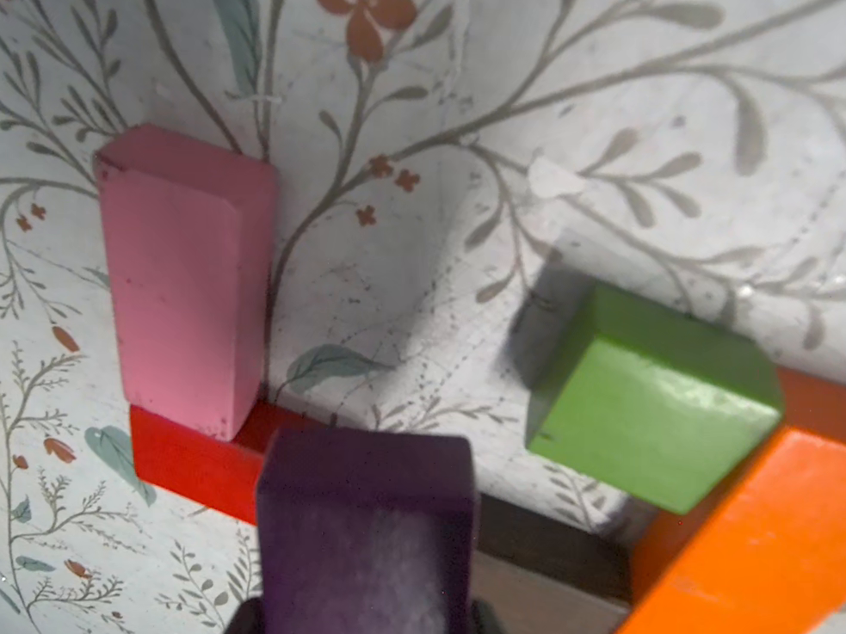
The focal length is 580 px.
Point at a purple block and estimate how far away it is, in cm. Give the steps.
Pixel: (363, 500)
Edges: (264, 610), (466, 624)
Size in the image = √((466 − 264)² + (624 − 610)²) = 202 px
Physical size ≈ 2.8 cm
Distance from the camera = focal length × physical size ÷ size in the image = 580 × 2.8 ÷ 202 = 8.0 cm
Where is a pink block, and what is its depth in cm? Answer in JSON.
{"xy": [186, 199], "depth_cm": 9.9}
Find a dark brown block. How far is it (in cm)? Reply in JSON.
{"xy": [552, 575], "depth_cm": 13.0}
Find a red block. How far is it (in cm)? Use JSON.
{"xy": [203, 467], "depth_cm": 14.4}
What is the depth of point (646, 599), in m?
0.12
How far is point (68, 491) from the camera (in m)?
0.20
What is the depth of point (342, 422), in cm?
14.3
